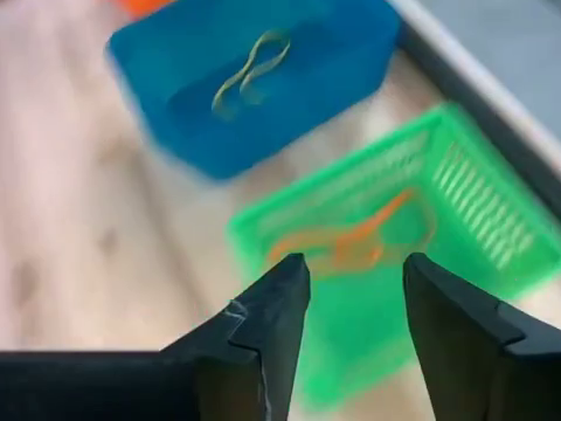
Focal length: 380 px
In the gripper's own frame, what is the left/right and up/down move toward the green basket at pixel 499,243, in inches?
Right by 3.8 inches, down by 1.9 inches.

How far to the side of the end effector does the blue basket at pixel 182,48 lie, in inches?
Left by 5.0 inches.

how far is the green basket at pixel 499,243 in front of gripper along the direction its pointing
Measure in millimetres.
114 millimetres.

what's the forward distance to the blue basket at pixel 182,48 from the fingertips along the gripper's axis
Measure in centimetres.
23.9 centimetres.

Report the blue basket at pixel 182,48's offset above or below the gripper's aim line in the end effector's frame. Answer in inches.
Up by 2.7 inches.

